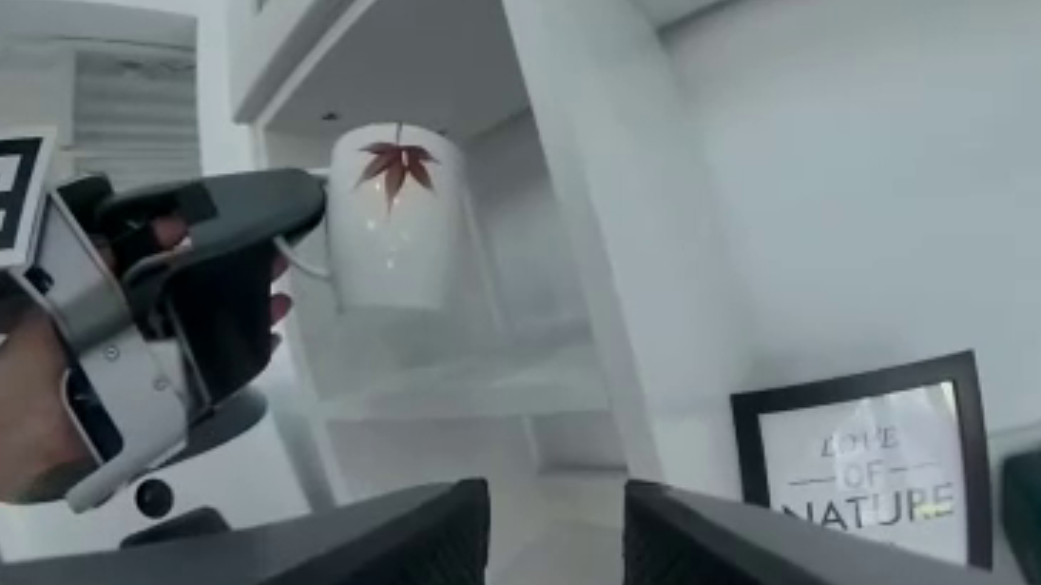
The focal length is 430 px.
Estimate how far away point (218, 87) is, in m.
1.07
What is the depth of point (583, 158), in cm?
16.6
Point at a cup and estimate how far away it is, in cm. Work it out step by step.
Position in the image: (395, 218)
Opposite edges: (328, 208), (460, 230)
Size in the image = sqrt((460 - 328)^2 + (230 - 208)^2) = 134 px
Physical size: about 6.8 cm
Distance = focal length * physical size / size in the image = 430 * 6.8 / 134 = 21.8 cm
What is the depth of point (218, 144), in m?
1.08
